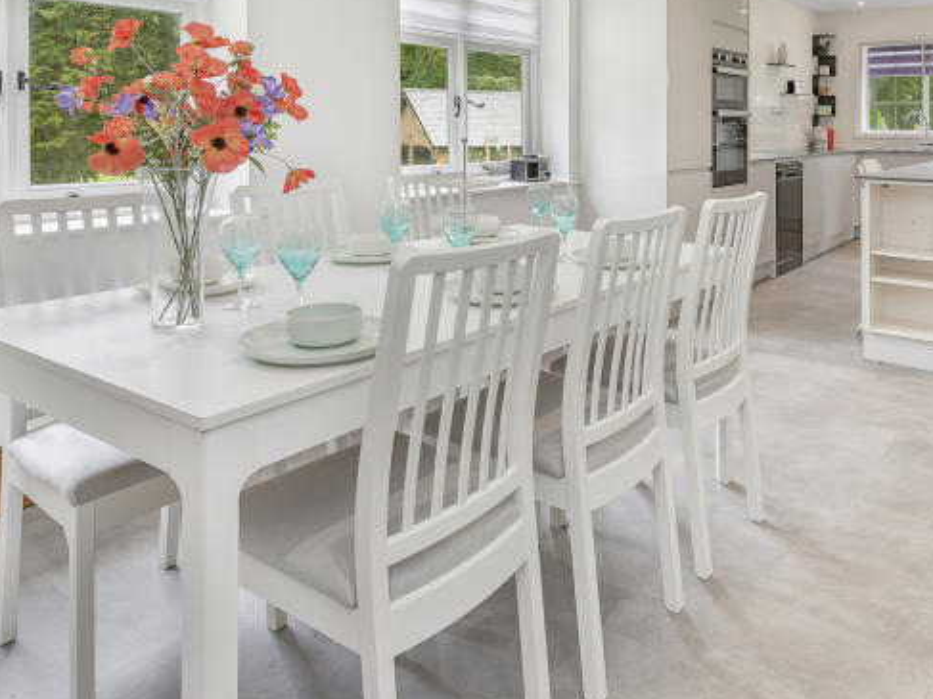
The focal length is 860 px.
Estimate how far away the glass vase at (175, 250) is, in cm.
163.9
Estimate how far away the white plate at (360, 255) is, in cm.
241.0
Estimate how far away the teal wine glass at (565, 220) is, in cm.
235.5
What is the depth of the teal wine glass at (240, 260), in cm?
159.4
